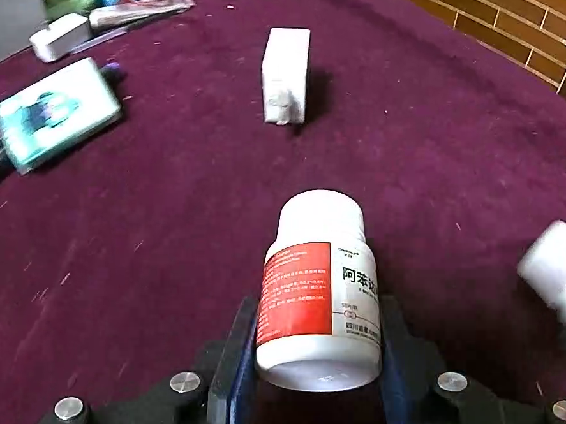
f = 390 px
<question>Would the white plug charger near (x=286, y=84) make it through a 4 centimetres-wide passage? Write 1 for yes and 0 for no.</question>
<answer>1</answer>
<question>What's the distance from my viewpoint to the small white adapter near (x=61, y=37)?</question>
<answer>27 centimetres</answer>
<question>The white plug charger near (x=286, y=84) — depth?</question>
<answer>21 centimetres</answer>
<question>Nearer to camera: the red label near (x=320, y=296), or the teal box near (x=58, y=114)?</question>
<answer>The red label</answer>
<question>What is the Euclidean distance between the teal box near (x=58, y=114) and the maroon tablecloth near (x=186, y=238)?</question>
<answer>12 centimetres</answer>
